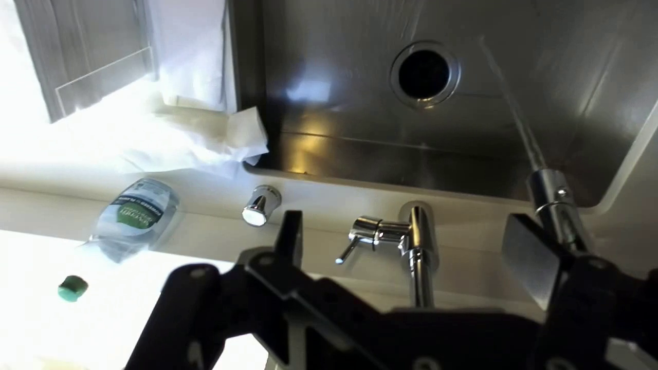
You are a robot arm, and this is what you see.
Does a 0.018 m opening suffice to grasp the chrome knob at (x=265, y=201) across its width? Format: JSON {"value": false}
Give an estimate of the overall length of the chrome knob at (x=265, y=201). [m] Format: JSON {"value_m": 0.073}
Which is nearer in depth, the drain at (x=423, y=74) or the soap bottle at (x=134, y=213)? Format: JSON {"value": "soap bottle"}
